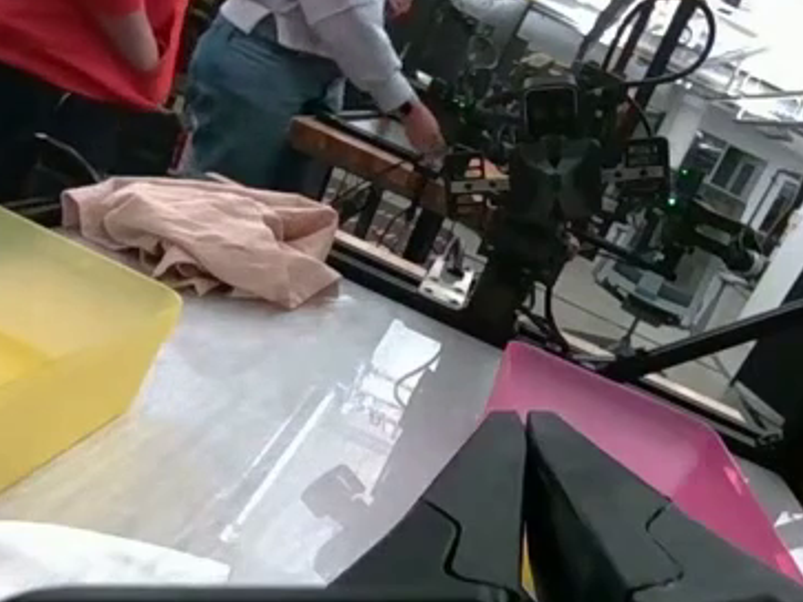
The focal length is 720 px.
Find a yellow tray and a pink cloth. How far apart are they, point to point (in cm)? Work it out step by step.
Yellow tray: at (27, 328), depth ~ 42.4 cm
Pink cloth: at (224, 235), depth ~ 58.0 cm
Difference in the image plane ~ 9.9 cm
Depth difference = 58.0 - 42.4 = 15.6 cm
Straight-line distance = sqrt(difference in the image plane**2 + depth difference**2) = sqrt(9.9**2 + 15.6**2) = 18.5 cm
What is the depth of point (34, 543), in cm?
23.1
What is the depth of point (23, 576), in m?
0.218
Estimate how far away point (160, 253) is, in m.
0.580
